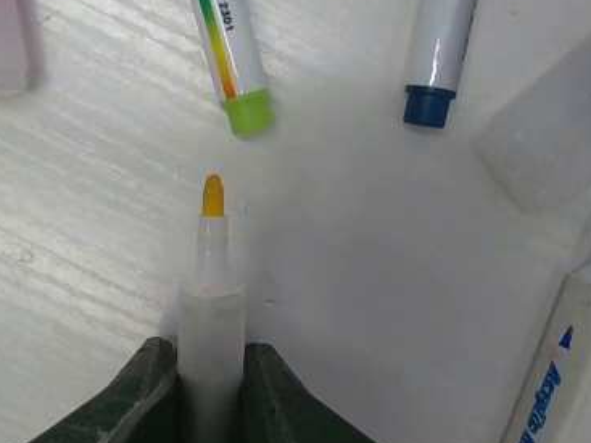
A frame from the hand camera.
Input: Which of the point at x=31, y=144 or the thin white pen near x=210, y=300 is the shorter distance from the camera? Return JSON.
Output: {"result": "thin white pen near x=210, y=300"}
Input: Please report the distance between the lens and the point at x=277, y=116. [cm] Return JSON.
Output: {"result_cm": 14.2}
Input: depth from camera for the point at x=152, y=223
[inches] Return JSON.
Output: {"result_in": 5.7}
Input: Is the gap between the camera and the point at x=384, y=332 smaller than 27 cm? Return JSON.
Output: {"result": true}
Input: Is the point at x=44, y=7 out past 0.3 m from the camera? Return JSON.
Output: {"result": false}
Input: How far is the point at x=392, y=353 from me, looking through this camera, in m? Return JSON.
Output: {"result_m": 0.150}
